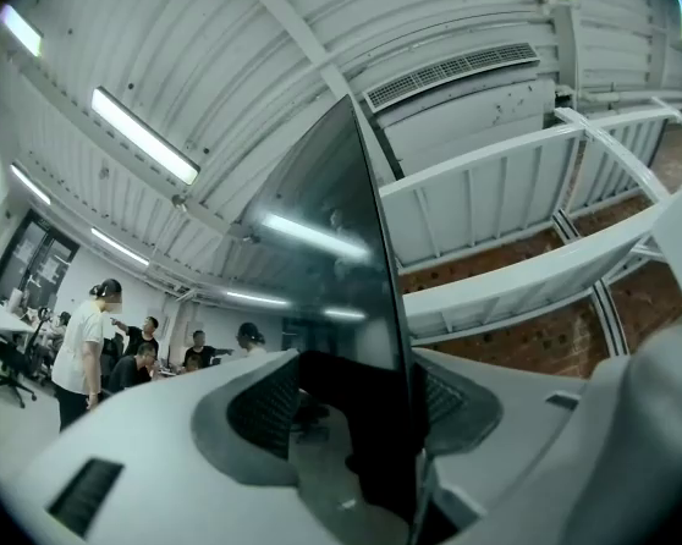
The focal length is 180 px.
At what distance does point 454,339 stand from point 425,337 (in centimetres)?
14.9

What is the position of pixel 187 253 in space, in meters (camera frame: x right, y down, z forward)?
(-2.736, -0.300, 2.753)

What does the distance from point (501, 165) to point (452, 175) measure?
196 millimetres

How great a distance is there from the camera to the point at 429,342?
85.4 centimetres

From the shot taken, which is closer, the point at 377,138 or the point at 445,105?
the point at 445,105

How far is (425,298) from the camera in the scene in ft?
1.30

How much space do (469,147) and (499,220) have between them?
2.326ft

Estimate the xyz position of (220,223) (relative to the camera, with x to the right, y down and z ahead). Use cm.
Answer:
(-150.6, -60.0, 203.0)

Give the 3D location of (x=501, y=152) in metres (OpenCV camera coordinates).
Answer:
(0.520, -0.382, 0.408)

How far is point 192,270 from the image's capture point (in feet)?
10.63

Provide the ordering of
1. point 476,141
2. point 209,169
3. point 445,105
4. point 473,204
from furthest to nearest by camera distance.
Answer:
1. point 209,169
2. point 476,141
3. point 445,105
4. point 473,204

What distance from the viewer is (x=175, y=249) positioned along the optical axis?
2.65 m

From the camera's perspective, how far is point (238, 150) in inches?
52.50

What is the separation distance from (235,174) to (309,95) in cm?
103.0

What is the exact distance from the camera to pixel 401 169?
1.21 metres

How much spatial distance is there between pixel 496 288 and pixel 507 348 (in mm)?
665

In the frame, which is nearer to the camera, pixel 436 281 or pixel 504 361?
pixel 504 361

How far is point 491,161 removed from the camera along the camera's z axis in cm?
46.6

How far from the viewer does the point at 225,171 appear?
1504 mm

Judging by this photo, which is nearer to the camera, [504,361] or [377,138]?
[504,361]

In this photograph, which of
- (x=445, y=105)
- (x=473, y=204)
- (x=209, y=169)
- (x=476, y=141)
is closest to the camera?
(x=473, y=204)

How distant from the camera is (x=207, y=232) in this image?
2305mm

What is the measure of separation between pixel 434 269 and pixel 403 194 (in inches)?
22.88
